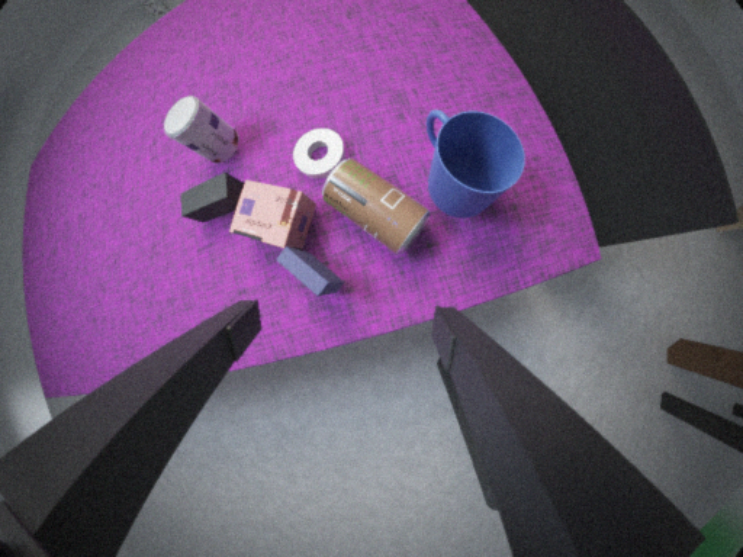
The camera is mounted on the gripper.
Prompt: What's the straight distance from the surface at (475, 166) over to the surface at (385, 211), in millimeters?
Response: around 160 millimetres

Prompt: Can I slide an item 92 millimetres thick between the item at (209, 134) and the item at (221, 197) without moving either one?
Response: no

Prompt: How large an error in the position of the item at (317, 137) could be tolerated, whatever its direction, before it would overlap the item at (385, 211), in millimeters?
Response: around 22 millimetres

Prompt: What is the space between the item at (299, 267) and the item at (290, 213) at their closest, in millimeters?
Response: around 10 millimetres

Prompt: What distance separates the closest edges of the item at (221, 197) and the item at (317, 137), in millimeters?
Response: around 91 millimetres

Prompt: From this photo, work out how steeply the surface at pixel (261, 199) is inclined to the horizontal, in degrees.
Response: around 0 degrees

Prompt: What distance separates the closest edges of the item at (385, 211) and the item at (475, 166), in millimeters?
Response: around 20 millimetres

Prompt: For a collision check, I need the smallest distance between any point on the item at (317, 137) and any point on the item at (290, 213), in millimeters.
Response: around 36 millimetres

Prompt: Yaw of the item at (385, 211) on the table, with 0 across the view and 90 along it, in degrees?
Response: around 38 degrees

